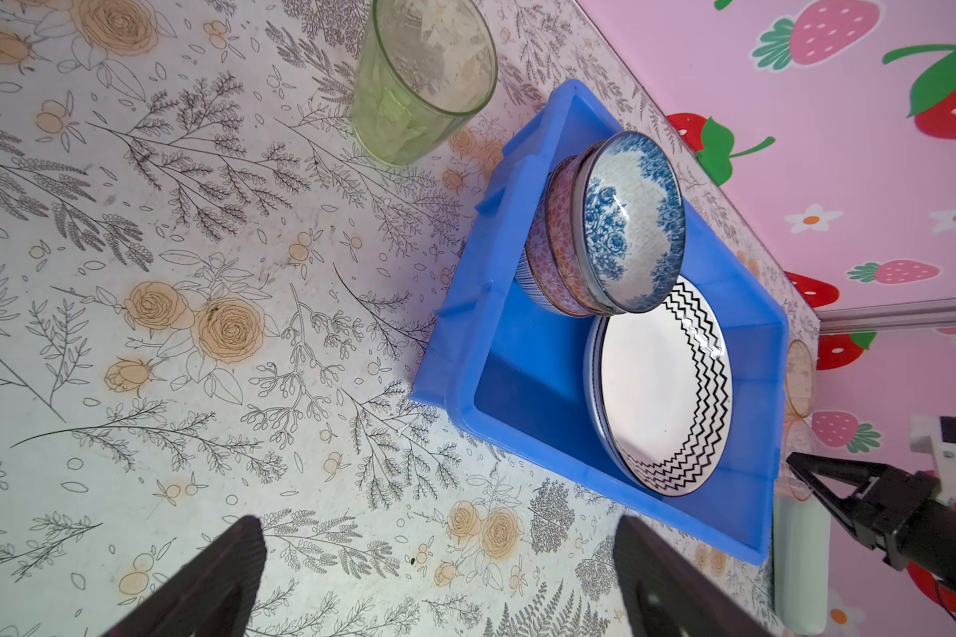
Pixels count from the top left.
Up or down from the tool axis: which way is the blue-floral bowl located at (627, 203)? up
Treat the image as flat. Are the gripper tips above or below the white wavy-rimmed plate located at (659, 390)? below
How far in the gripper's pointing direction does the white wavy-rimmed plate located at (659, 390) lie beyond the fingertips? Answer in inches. roughly 11 in
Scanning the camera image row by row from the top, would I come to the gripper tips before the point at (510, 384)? no
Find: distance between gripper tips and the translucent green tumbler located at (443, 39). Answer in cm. roughly 28 cm
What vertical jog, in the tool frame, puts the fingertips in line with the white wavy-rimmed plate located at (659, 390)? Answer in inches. down 6 in
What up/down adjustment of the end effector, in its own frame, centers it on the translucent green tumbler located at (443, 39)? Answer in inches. up 6 in
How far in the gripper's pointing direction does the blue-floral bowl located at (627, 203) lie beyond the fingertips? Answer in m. roughly 0.25 m
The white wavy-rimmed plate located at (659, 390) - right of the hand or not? yes
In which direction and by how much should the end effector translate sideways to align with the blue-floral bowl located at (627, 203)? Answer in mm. right 157 mm
